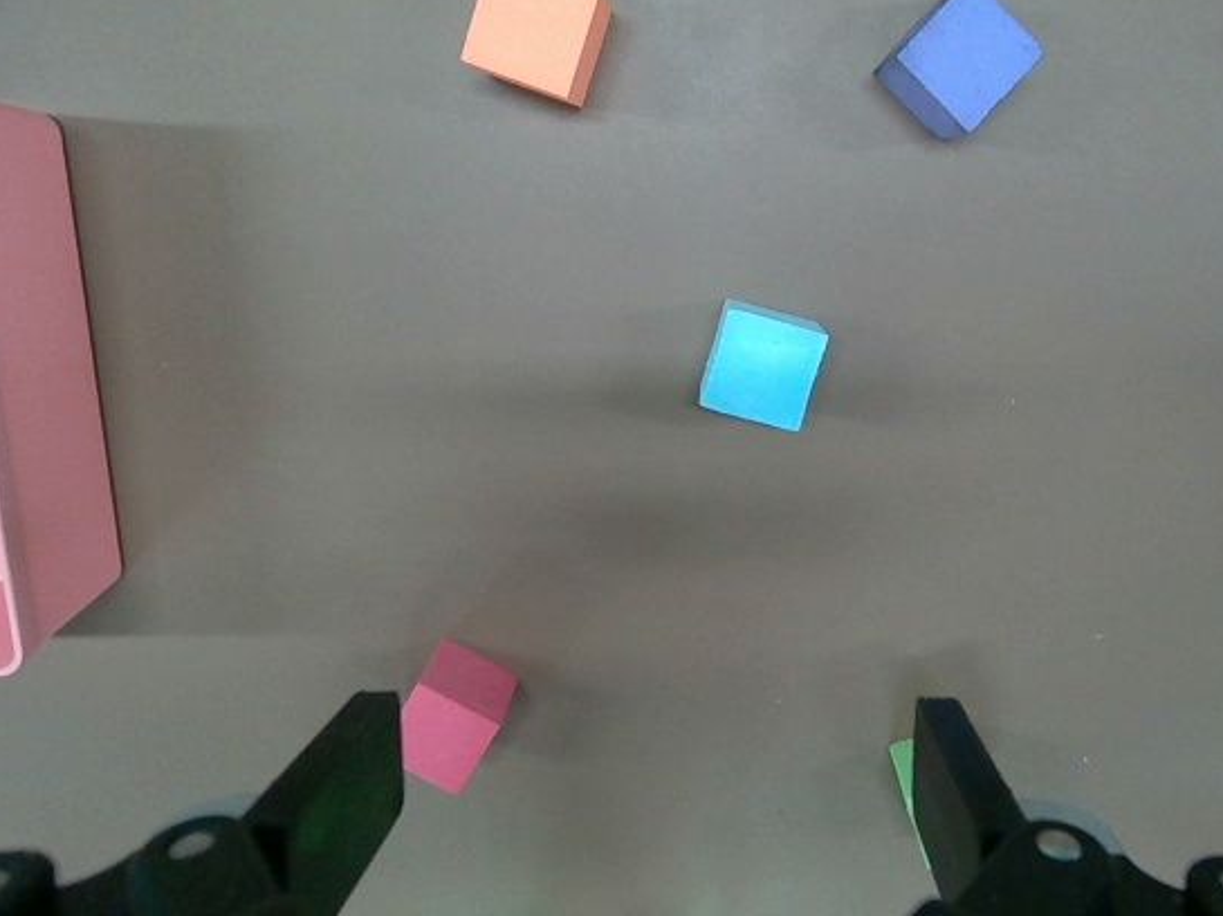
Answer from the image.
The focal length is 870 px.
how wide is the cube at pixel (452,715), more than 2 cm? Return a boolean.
true
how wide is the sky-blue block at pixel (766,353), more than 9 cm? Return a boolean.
false
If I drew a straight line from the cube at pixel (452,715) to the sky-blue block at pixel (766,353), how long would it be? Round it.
30 cm
